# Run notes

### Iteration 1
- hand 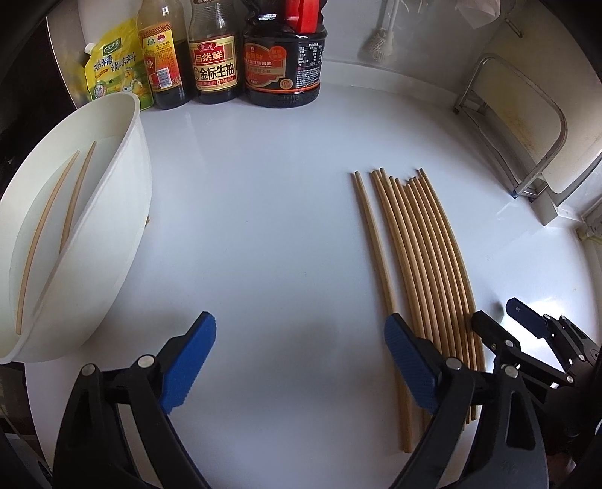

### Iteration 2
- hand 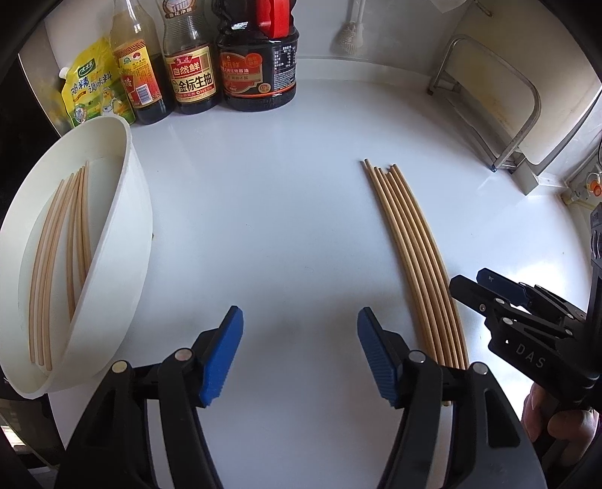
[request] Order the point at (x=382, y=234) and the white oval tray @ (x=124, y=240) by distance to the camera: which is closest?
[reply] Going with the white oval tray @ (x=124, y=240).
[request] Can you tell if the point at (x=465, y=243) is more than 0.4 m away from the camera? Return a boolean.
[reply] False
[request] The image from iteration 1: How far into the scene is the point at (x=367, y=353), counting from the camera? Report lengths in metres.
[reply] The point at (x=367, y=353) sits about 0.138 m away.
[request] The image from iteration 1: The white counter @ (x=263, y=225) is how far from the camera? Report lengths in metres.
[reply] That's 0.173 m.
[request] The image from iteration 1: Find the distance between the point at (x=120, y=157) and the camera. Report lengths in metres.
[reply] Somewhere near 0.096 m.
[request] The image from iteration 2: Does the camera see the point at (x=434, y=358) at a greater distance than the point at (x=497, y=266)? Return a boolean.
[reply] False
